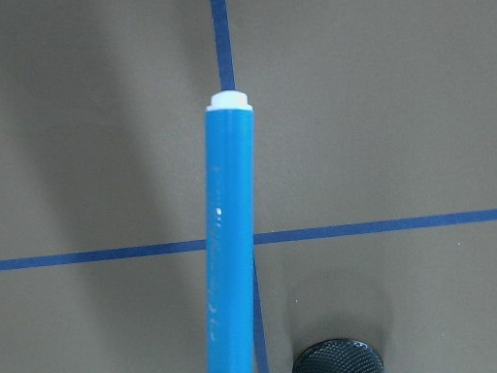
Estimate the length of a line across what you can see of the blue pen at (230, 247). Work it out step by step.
Physical size ≈ 1.3 cm
Edge pixels: (207, 247), (251, 247)
Size in pixels = 251 − 207 = 44 px
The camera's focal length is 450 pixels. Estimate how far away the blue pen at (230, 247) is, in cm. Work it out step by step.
Distance from the camera = focal length × physical size ÷ size in pixels = 450 × 1.3 ÷ 44 = 13.3 cm
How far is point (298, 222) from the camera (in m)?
0.356
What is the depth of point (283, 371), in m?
0.418
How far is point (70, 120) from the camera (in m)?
0.332
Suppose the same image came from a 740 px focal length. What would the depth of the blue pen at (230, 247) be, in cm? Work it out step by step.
Distance from the camera = focal length × physical size ÷ size in pixels = 740 × 1.3 ÷ 44 = 21.9 cm
